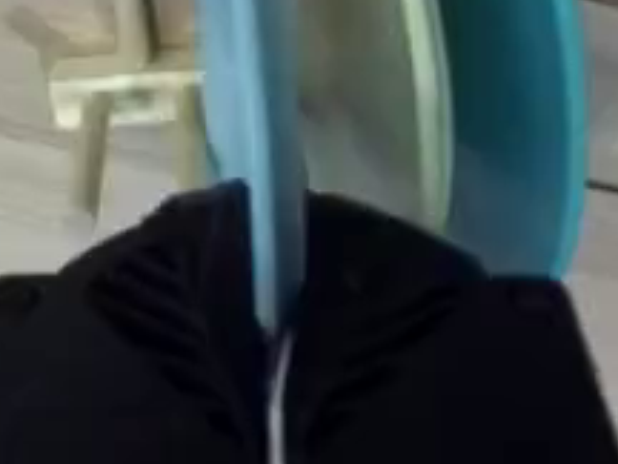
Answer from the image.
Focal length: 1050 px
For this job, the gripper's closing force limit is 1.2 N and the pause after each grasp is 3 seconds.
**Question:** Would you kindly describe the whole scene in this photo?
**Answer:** A dark gripper reaches in from the bottom, with the edge of a light blue plate-like object between its jaws. Beside it stand a pale green and a teal plate-like object, and a pale rack with pegs is visible at the upper left. Everything is above a light, wood-look surface, and the image is rather blurry.

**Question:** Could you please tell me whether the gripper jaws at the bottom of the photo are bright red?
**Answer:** No, the gripper jaws are black rather than bright red.

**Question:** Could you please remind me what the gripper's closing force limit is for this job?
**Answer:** It is 1.2 N.

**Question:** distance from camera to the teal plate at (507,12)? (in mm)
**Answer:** 199 mm.

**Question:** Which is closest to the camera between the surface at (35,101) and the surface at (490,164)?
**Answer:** The surface at (490,164) is closer to the camera.

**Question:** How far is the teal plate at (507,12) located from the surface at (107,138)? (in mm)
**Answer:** About 133 mm.

